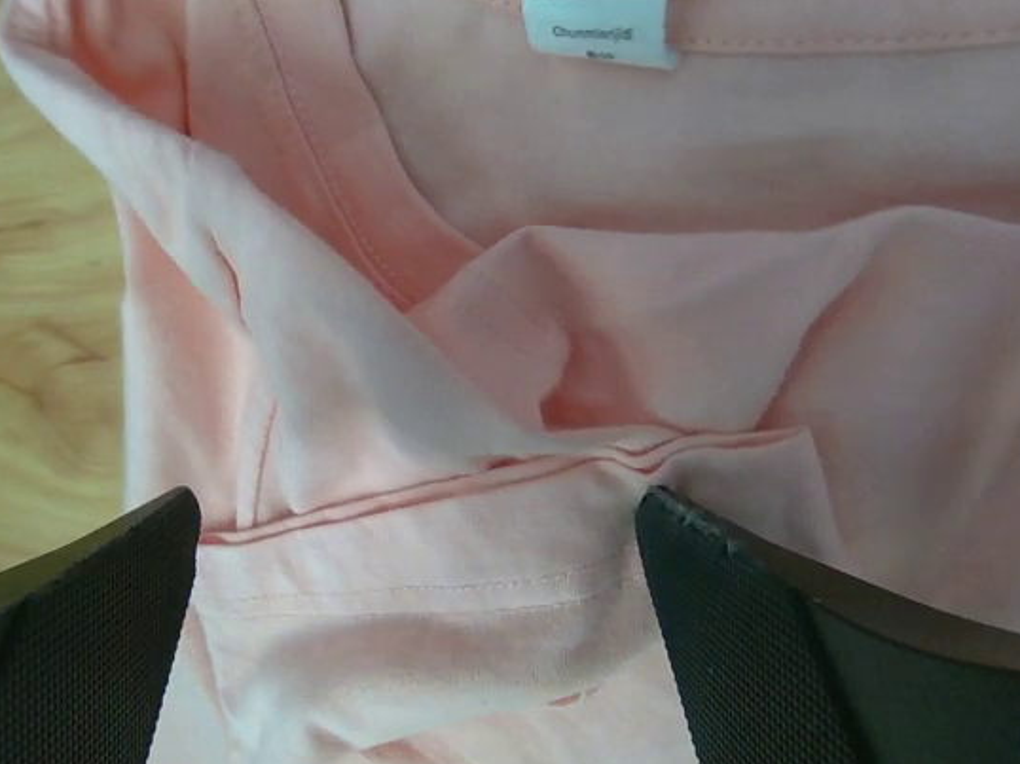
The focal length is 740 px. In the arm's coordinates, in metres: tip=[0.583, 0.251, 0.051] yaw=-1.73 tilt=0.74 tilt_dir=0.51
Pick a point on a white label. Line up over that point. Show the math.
White label: at (596, 8)
Going straight down, the gripper lands at: (430, 497)
Gap right in the picture ~ 0.025 m
Gap up in the picture ~ 0.091 m
Picture right, in the arm's axes = (cos(yaw), sin(yaw)) = (cos(-1.73), sin(-1.73)) = (-0.159, -0.987)
Picture up, in the arm's axes = (-sin(yaw), cos(yaw)) = (0.987, -0.159)
Move = gap right * picture right + gap up * picture up = 0.025 * (-0.159, -0.987) + 0.091 * (0.987, -0.159) = (0.086, -0.039) m
New position = tip + move = (0.583, 0.251) + (0.086, -0.039) = (0.669, 0.212) m
Length of the move = sqrt(0.086**2 + (-0.039)**2) = 0.094 m
Lined up already (within 0.02 m)? 0.094 >= 0.02, so no
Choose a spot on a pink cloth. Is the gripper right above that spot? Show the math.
Pink cloth: at (465, 289)
Going straight down, the gripper lands at: (430, 497)
Gap right in the picture ~ 0.002 m
Gap up in the picture ~ 0.042 m
Picture right, in the arm's axes = (cos(yaw), sin(yaw)) = (cos(-1.73), sin(-1.73)) = (-0.159, -0.987)
Picture up, in the arm's axes = (-sin(yaw), cos(yaw)) = (0.987, -0.159)
Move = gap right * picture right + gap up * picture up = 0.002 * (-0.159, -0.987) + 0.042 * (0.987, -0.159) = (0.041, -0.009) m
New position = tip + move = (0.583, 0.251) + (0.041, -0.009) = (0.624, 0.242) m
Length of the move = sqrt(0.041**2 + (-0.009)**2) = 0.042 m
Lined up (within 0.02 m)? 0.042 >= 0.02, so no
